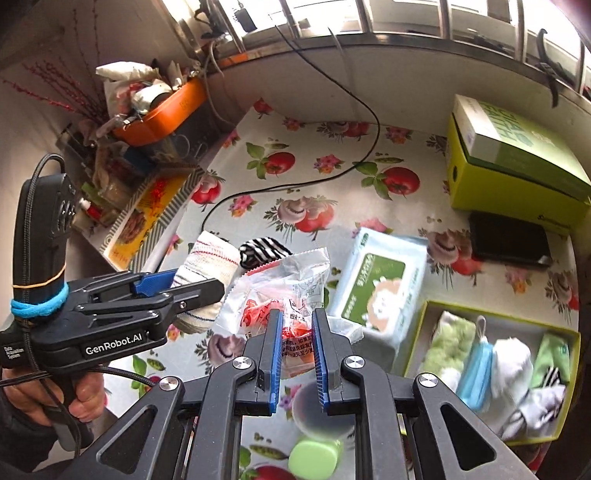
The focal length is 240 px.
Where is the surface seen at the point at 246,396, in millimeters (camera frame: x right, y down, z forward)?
(-16, 50, 64)

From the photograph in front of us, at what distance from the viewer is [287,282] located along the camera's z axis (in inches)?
5.04

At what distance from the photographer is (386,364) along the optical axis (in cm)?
20.6

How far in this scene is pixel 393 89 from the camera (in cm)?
36.2

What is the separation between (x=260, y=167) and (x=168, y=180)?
30.6cm

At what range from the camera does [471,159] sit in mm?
235

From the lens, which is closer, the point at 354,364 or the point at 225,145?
the point at 354,364

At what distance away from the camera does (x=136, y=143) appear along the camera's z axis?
51.7 cm

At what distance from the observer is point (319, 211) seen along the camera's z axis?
38.7 cm

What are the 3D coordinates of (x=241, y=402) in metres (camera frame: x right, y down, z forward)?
(-0.017, 0.051, 0.062)

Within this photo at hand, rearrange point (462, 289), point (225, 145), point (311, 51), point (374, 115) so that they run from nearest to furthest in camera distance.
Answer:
point (462, 289)
point (311, 51)
point (374, 115)
point (225, 145)

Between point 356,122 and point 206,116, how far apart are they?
1.311 ft

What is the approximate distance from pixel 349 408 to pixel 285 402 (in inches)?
9.45

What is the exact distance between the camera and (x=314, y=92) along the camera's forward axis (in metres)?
0.44

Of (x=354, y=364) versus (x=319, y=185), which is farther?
(x=319, y=185)

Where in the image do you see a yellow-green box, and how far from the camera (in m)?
(492, 190), 0.251 m

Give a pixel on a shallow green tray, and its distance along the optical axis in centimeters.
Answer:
[422, 320], 24.4 centimeters

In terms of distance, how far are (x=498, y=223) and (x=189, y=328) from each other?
16.63 inches

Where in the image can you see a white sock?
(512, 359)

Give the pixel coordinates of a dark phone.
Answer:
[508, 241]

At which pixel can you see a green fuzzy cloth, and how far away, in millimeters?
(448, 342), 196 millimeters

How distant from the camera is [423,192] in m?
0.35
